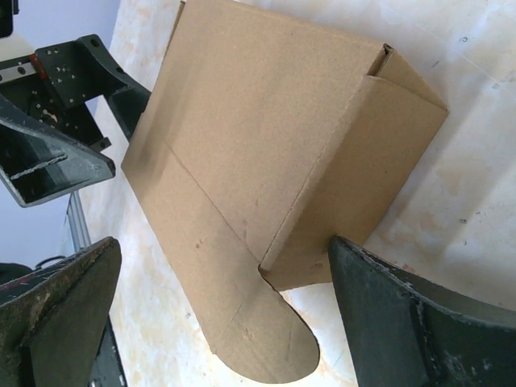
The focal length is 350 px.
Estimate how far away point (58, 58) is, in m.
0.288
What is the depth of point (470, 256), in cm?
12.7
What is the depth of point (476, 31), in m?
0.132
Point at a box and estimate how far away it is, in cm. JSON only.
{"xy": [294, 116], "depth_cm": 13.4}
